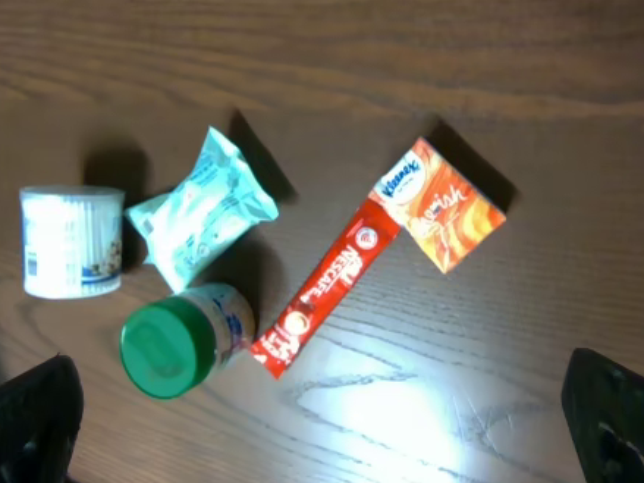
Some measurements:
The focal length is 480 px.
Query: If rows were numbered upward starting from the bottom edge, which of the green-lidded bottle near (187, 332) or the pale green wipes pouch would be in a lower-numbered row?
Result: the green-lidded bottle
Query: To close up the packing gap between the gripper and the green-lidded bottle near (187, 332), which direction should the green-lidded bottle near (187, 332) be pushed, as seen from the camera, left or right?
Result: right
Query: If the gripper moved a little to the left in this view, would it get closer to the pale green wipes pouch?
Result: yes
